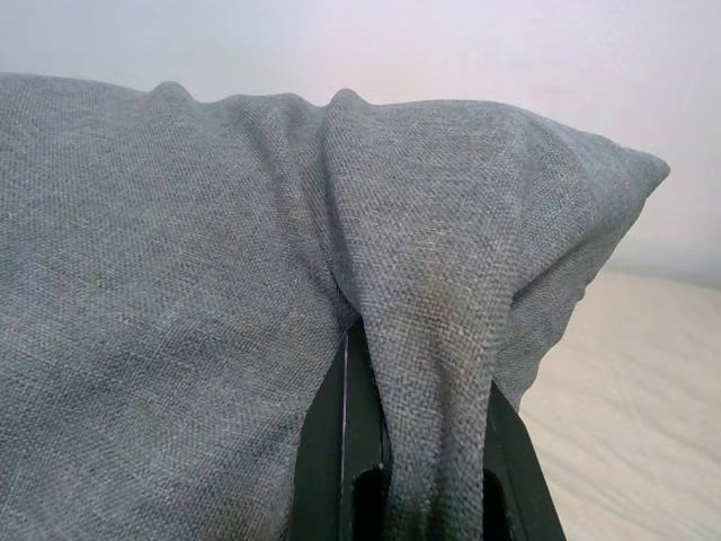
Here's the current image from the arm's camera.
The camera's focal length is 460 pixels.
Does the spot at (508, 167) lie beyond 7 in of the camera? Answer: no
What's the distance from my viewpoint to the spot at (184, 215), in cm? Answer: 11.0 cm
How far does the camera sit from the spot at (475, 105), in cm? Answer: 12.3 cm
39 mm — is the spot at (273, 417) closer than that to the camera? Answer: no
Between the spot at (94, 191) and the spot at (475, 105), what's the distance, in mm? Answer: 99 mm
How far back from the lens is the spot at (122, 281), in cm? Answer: 9.6 cm
